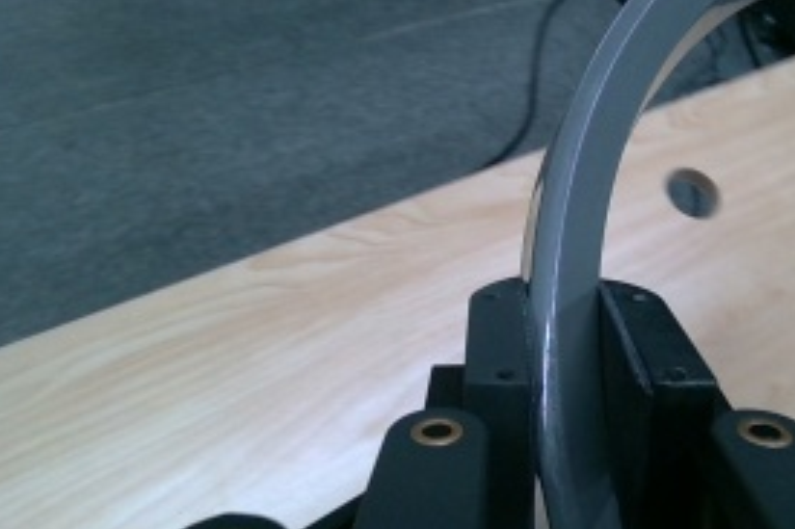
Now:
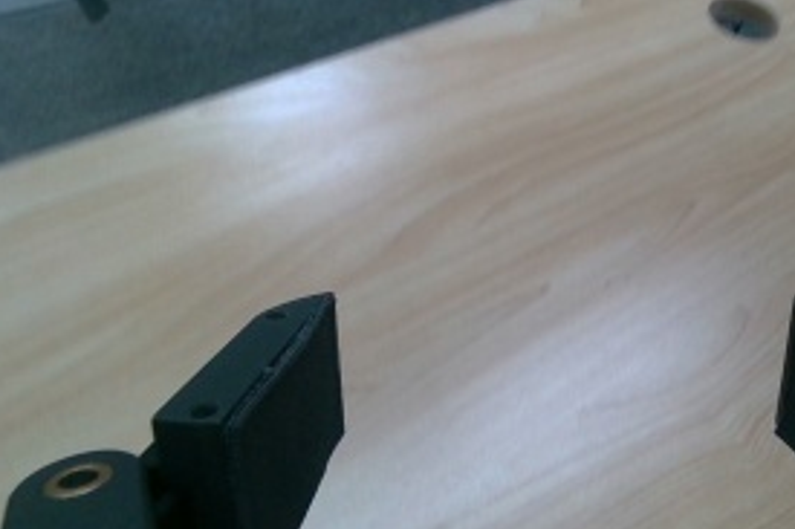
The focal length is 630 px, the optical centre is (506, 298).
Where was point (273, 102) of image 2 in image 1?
[310, 259]
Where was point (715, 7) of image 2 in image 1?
[669, 179]
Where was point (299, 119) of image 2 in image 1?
[330, 278]
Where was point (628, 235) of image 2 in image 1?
hidden
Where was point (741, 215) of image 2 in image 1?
hidden
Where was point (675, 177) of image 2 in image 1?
hidden
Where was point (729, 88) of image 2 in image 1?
[670, 265]
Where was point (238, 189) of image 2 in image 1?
[283, 344]
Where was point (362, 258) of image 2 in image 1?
[377, 413]
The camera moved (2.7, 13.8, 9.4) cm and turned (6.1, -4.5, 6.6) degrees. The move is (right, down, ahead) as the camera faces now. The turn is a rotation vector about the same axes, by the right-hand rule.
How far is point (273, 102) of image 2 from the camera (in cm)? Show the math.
Same point in image 1: (310, 259)
Lens distortion: small
Without the rotation = (310, 259) rotated by (-6.1, 4.5, -6.6) degrees = (364, 346)
Parallax in y = 346 - 102 = 244 px
Pixels from centre = 346 - 298 = 48 px
Depth = (focal length * move down - pixels from centre * move ahead) / parallax = (630 * 13.8 - 48 * 9.4) / 244 = (8694 - 451.2) / 244 = 8242.8 / 244 = 33.8 cm
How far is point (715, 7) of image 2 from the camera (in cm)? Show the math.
Same point in image 1: (669, 179)
Lens distortion: small
Without the rotation = (669, 179) rotated by (-6.1, 4.5, -6.6) degrees = (709, 225)
Parallax in y = 225 - 7 = 218 px
Pixels from centre = 225 - 298 = -73 px
Depth = (focal length * move down - pixels from centre * move ahead) / parallax = (630 * 13.8 - (-73) * 9.4) / 218 = (8694 - (-686.2)) / 218 = 9380.2 / 218 = 43.0 cm
